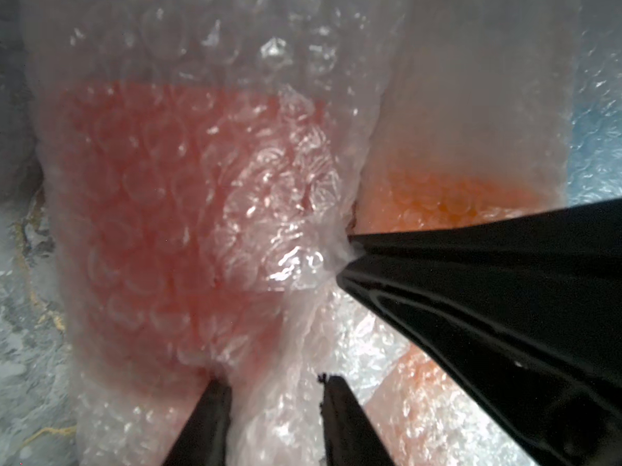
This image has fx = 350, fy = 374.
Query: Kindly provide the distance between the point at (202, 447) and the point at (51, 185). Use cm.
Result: About 10.2 centimeters.
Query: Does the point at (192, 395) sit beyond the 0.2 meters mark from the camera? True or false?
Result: False.
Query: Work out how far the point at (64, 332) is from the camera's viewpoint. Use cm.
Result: About 13.8 centimeters.
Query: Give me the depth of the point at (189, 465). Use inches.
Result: About 2.7 inches.
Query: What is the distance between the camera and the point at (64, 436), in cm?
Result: About 14.9 centimeters.
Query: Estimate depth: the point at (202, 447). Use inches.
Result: About 2.8 inches.
